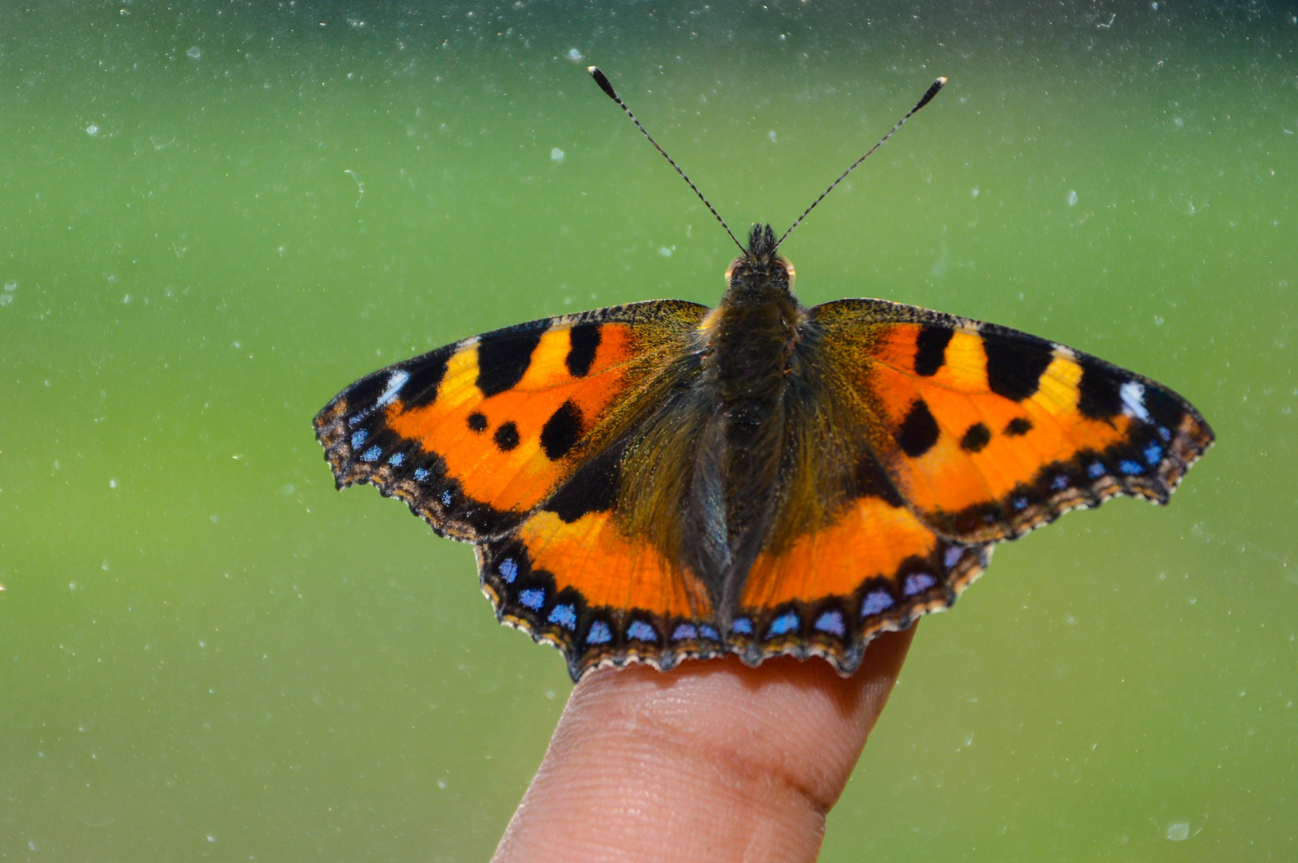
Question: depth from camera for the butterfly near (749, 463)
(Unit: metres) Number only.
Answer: 0.08

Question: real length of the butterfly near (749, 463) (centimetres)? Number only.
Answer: 5

